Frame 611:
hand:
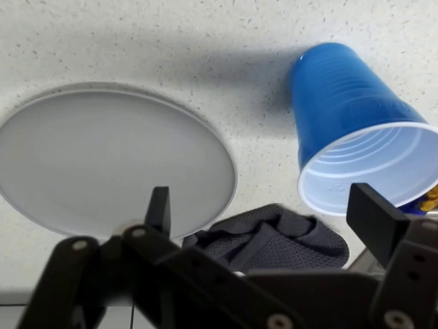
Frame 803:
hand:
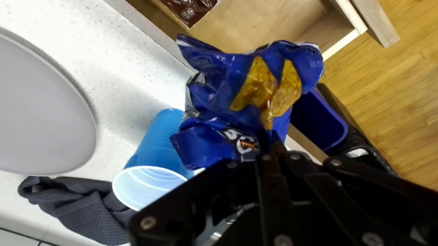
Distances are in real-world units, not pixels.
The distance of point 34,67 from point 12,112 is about 10.1 cm.
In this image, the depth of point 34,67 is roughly 31.2 cm.
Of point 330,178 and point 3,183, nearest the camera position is point 330,178.
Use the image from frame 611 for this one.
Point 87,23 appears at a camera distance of 24.8 cm.
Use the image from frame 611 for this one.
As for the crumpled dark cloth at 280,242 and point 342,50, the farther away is the crumpled dark cloth at 280,242.
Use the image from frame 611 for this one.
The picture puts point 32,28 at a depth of 24.8 cm.
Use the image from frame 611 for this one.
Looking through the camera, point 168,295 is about 9.6 cm away.
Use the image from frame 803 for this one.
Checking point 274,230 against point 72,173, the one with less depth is point 274,230.
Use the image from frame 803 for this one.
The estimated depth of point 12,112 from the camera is 36.1 cm.
